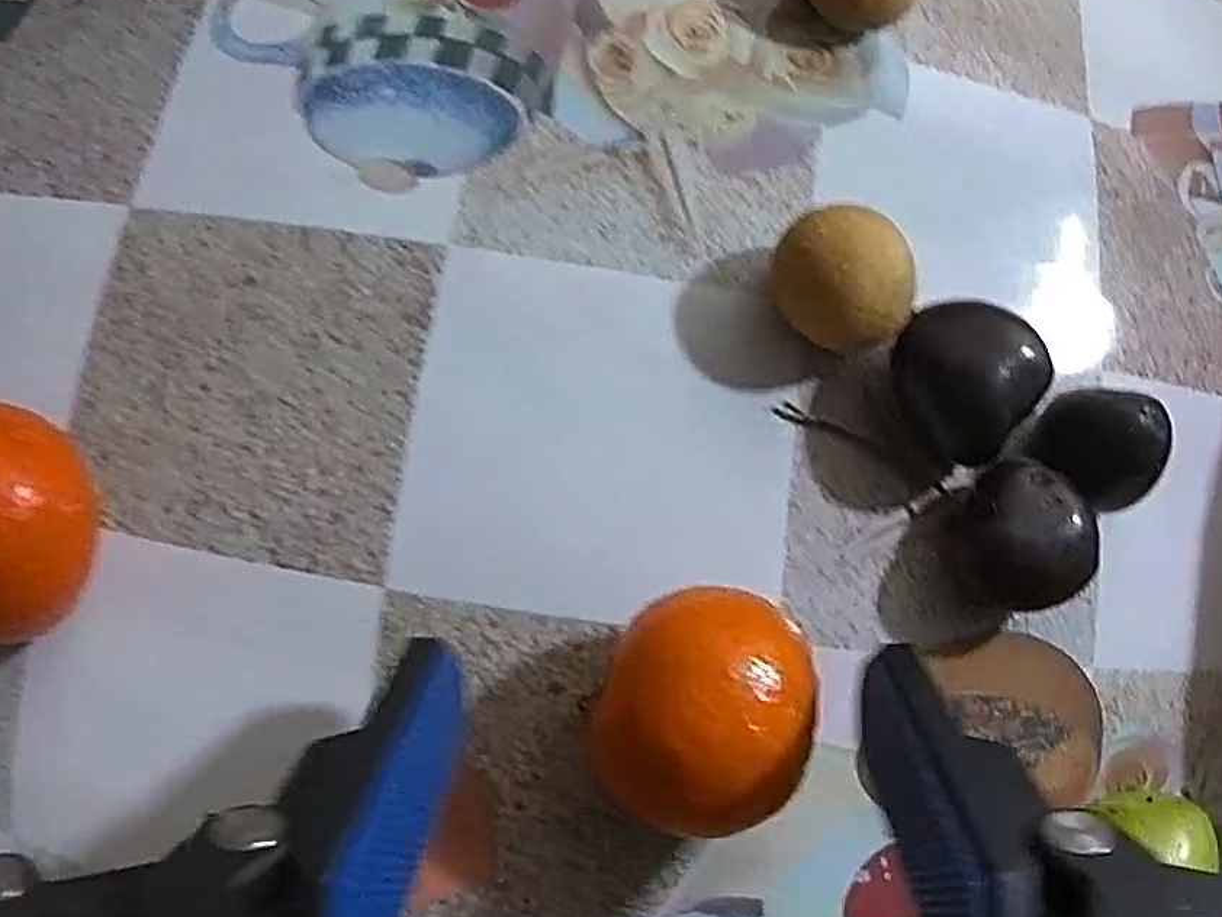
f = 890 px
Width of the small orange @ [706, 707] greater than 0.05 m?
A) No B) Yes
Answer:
A) No
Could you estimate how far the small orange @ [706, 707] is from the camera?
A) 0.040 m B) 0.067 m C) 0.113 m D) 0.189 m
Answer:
C) 0.113 m
